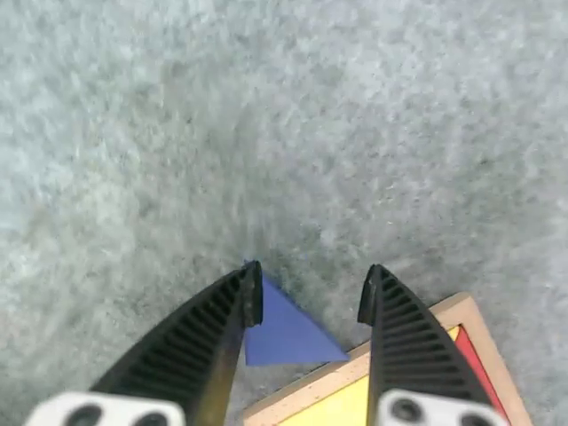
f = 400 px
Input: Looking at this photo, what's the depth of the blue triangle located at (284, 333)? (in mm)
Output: 185 mm
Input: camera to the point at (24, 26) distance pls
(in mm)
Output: 175 mm
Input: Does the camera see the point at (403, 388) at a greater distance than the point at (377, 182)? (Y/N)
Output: N
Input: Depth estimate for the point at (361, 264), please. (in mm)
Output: 192 mm
